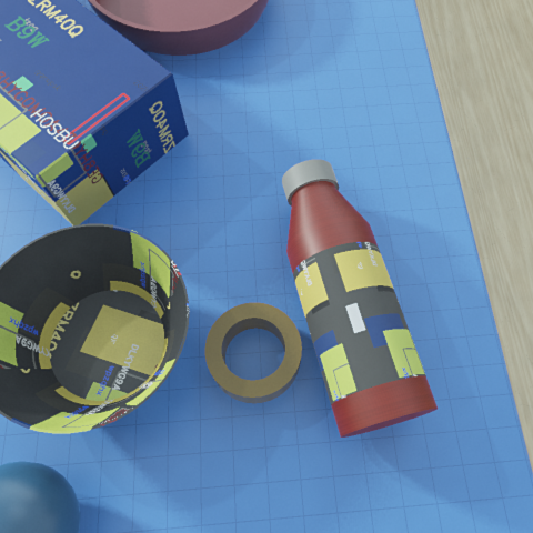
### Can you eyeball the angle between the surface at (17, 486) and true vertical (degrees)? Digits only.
47

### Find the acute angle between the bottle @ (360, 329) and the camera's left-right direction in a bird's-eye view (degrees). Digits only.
76

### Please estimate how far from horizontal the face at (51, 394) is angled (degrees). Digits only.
63

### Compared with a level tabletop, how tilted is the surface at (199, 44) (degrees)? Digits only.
72

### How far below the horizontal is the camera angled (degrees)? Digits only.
67

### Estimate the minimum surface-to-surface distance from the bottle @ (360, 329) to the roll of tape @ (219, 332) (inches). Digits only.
0.2

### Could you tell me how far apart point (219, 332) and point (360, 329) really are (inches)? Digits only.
2.9

